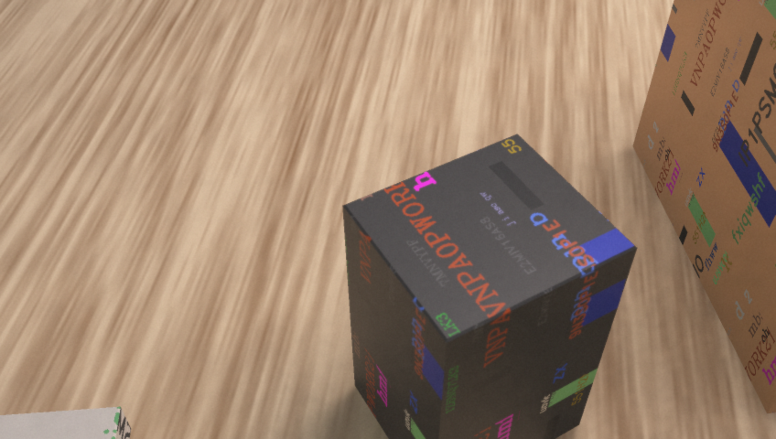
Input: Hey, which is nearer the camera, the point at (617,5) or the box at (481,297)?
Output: the box at (481,297)
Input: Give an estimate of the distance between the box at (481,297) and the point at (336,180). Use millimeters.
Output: ~220 millimeters
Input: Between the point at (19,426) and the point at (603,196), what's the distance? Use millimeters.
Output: ~311 millimeters
